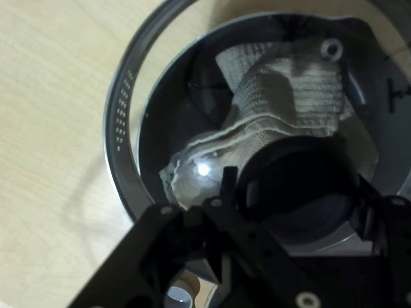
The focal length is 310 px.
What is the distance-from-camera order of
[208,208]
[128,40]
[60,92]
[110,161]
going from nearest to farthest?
[208,208] < [110,161] < [128,40] < [60,92]

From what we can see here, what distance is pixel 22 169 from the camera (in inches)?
14.00

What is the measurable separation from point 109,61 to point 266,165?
23.4 cm

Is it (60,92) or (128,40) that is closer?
(128,40)

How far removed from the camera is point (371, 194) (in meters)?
0.129

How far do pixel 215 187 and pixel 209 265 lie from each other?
3.97 inches

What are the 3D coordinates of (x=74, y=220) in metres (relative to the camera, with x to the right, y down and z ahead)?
(-0.146, 0.075, 0.365)

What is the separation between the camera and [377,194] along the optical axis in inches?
5.07

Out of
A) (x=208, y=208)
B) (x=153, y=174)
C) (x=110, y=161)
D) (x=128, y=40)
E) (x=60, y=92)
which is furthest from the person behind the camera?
(x=60, y=92)

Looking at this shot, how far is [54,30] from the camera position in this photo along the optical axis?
308 mm

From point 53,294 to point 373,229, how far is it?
40.0 cm

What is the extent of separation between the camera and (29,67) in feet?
1.055

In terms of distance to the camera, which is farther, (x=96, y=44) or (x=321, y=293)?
(x=96, y=44)

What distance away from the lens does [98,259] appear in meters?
0.377

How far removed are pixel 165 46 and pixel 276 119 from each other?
0.145 m

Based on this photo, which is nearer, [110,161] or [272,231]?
[272,231]

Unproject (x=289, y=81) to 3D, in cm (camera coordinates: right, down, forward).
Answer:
(6.3, -5.4, 22.9)

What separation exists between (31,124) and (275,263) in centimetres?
32.8

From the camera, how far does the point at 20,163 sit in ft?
1.161

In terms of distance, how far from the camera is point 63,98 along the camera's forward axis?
32.6cm

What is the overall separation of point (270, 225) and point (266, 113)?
0.093 metres

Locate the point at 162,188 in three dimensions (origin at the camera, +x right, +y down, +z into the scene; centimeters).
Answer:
(-3.1, 2.5, 23.3)

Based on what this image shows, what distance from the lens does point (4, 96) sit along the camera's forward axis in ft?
1.095
